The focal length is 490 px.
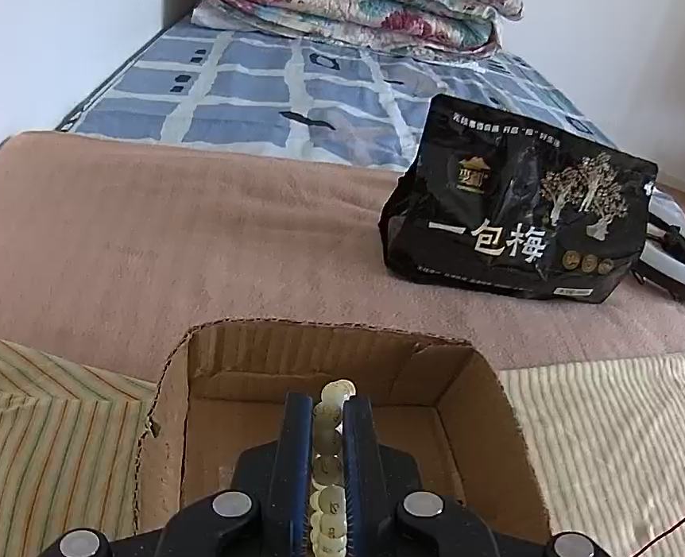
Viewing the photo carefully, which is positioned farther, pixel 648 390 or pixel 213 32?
pixel 213 32

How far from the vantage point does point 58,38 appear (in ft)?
1.54

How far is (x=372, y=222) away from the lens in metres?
0.45

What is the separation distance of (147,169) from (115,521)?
0.33 metres

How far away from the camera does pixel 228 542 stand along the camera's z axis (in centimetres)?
7.0

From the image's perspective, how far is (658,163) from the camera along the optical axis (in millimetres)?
1764

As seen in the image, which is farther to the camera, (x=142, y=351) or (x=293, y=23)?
(x=293, y=23)

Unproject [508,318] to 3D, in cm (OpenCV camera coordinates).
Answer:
(13.9, 3.3, 39.3)

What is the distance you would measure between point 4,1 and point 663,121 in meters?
2.13

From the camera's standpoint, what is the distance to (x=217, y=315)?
32.6 centimetres

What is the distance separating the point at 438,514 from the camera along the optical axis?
76 millimetres

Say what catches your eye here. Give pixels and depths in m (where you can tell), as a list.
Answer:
- bed (132,253): 0.351 m
- pale bead bracelet (328,483)
- cardboard box (513,443): 0.227 m

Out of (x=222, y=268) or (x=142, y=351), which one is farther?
(x=222, y=268)

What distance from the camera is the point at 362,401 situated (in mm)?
116

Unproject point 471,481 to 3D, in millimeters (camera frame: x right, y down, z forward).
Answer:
(73, 112, 250)

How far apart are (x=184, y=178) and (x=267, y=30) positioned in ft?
2.18

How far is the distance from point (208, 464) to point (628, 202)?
398 mm

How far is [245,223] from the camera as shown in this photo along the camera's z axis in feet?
1.35
